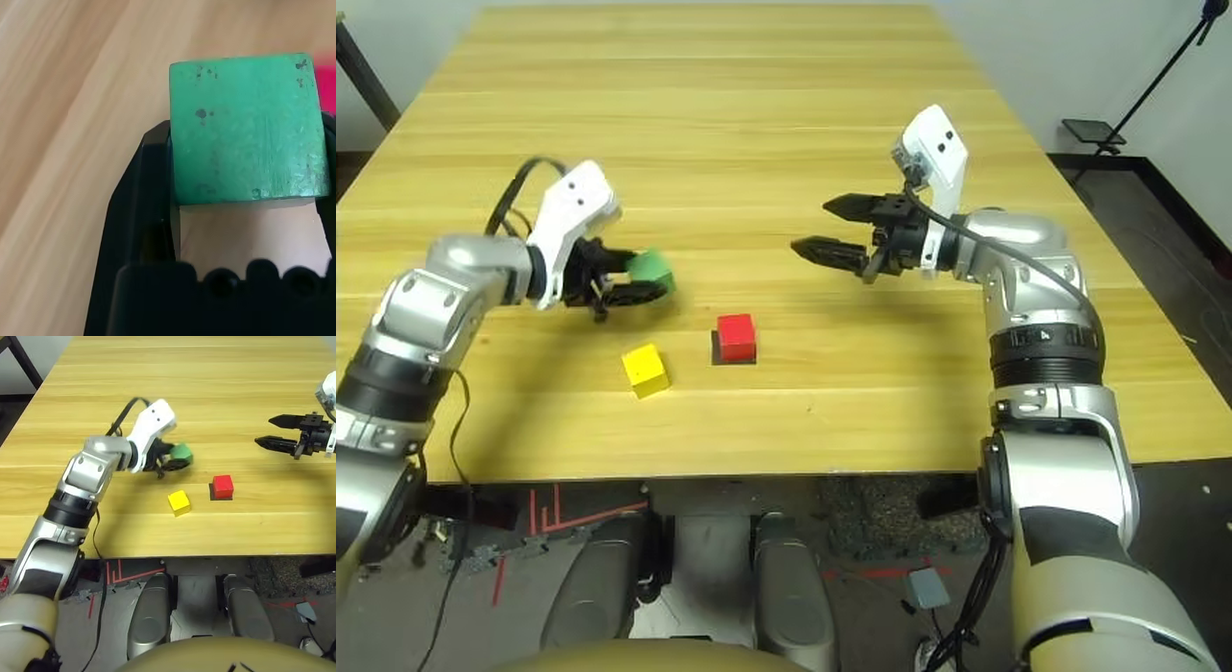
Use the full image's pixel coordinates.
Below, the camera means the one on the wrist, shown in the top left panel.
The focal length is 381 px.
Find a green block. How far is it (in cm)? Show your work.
Pixel: (249, 127)
Opposite edges: (171, 134), (323, 124)
Apparent size = √((323 − 171)² + (134 − 124)²) = 152 px
Actual size ≈ 4.0 cm
Distance from the camera = focal length × actual size ÷ apparent size = 381 × 4.0 ÷ 152 = 10.0 cm
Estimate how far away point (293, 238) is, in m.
0.201
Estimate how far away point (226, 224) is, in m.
0.207
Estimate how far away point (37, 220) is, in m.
0.216
